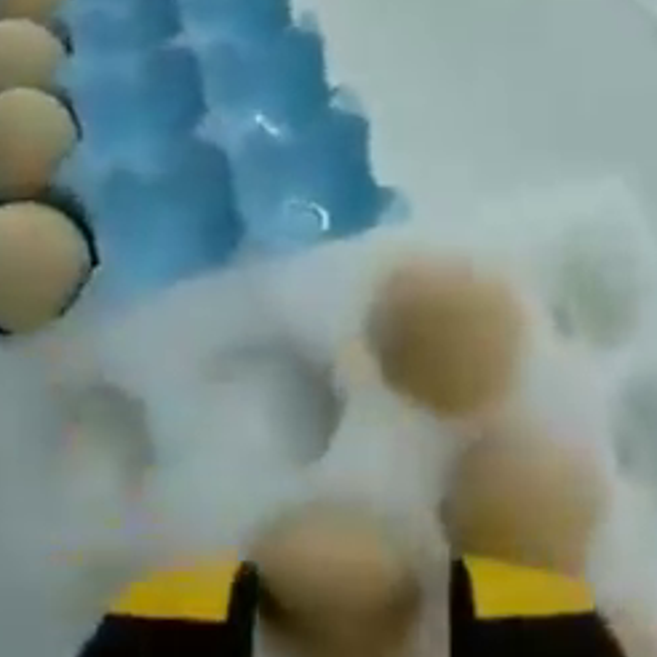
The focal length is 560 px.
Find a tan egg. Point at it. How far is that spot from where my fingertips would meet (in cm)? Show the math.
Where the fingertips would meet: at (397, 528), depth ≈ 12.8 cm
Tan egg: at (447, 329), depth ≈ 13.8 cm
Ahead = object depth - fingertip depth = 13.8 - 12.8 = 1.0 cm
Right of the fingertips ≈ 1.3 cm
Down from the fingertips ≈ -4.8 cm
Distance = √(ahead² + right² + down²) = √(1.0² + 1.3² + (-4.8)²) = 5.1 cm
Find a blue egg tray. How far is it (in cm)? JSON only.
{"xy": [223, 150], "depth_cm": 17.1}
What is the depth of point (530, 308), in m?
0.160
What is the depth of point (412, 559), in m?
0.123
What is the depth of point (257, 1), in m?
0.221
